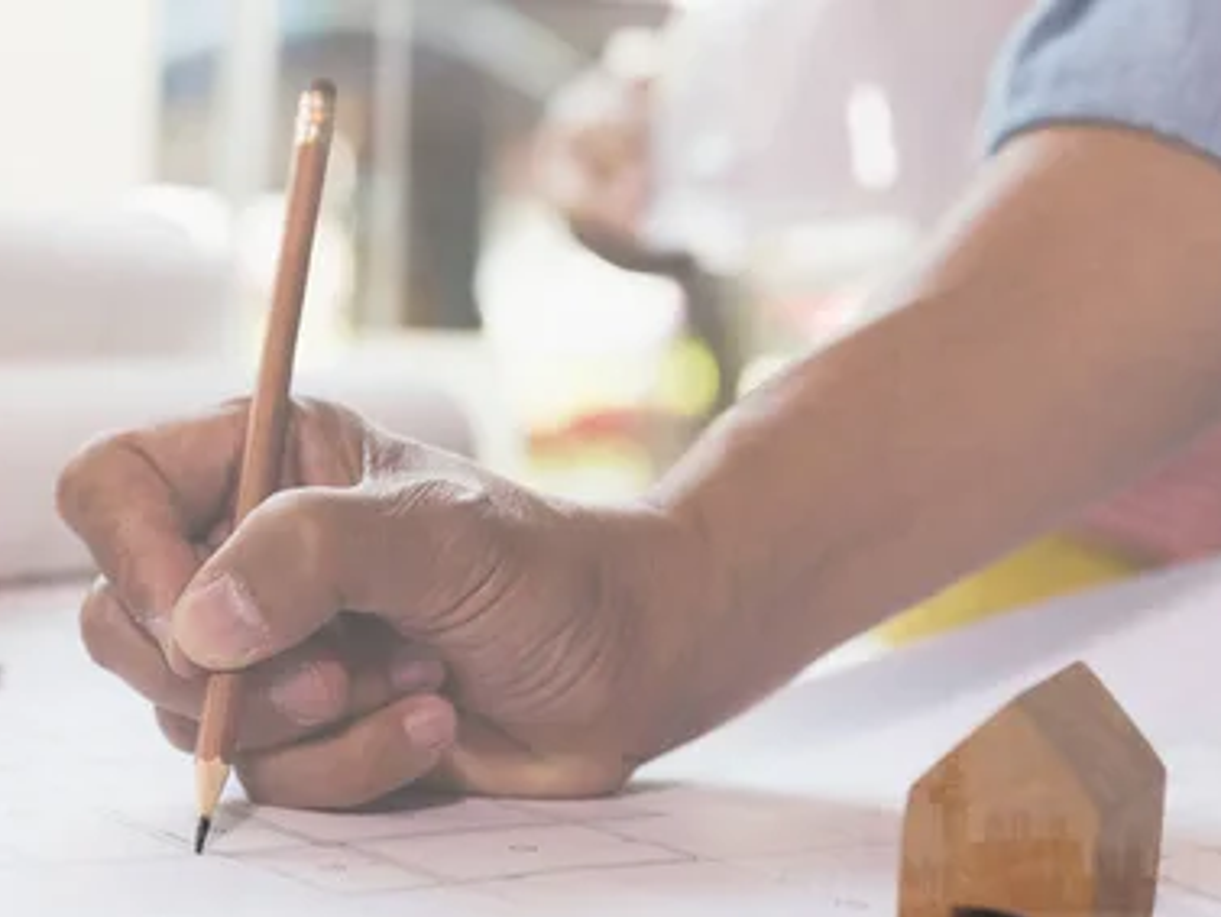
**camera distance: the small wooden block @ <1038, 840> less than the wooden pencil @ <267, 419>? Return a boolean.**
true

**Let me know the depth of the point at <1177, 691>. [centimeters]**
~90.6 centimeters

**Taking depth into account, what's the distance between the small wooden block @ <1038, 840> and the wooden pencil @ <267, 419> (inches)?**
~8.5 inches

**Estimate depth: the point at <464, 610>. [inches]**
~29.8 inches

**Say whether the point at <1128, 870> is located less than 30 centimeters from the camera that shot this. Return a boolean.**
false

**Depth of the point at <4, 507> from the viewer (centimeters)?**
~113.3 centimeters

